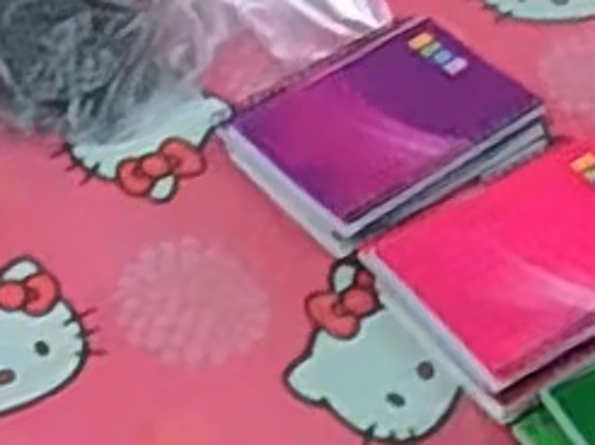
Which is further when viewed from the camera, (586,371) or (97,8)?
(97,8)

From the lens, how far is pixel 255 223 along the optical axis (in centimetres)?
62.1

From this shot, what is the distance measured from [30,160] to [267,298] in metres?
0.13

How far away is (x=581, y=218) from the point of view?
2.040ft

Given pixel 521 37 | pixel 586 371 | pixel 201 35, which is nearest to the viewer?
pixel 586 371

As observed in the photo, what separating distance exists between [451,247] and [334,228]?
5.1 centimetres

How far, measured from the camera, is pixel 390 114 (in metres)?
0.65

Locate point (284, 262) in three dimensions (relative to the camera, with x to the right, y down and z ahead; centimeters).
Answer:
(-0.6, 1.8, 60.8)

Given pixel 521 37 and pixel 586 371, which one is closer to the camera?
pixel 586 371

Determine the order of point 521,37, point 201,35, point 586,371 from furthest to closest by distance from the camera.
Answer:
point 521,37
point 201,35
point 586,371

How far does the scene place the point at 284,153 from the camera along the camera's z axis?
63.8cm

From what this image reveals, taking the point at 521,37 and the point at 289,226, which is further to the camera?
the point at 521,37

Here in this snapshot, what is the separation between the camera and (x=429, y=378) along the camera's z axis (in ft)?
1.89

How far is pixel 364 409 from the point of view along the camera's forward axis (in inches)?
22.26

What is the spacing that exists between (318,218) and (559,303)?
0.11 meters

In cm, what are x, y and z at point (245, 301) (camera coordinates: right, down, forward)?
(-2.3, 3.4, 59.4)

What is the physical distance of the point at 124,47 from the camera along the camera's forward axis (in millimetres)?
642

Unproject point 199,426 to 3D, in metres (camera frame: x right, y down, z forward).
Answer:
(-0.040, 0.082, 0.553)

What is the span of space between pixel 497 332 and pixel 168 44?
201 millimetres

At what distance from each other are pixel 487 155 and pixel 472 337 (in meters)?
0.10

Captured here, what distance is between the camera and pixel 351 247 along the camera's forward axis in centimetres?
61.1

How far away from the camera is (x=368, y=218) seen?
617 mm

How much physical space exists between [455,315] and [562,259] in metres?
0.06
